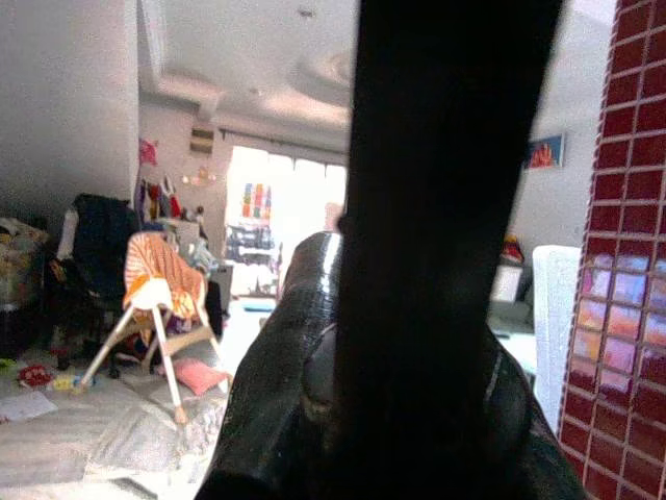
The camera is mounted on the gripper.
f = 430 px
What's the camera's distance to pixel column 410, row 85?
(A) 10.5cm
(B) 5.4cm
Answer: B
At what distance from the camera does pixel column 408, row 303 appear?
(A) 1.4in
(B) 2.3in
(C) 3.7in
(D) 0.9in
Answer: B
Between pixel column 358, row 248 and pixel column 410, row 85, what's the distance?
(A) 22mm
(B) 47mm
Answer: A
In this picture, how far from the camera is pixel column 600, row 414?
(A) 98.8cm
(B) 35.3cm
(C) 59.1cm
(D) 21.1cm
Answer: C
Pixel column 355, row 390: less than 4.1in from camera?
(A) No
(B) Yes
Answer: B
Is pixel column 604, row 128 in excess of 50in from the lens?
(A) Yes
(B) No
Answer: B
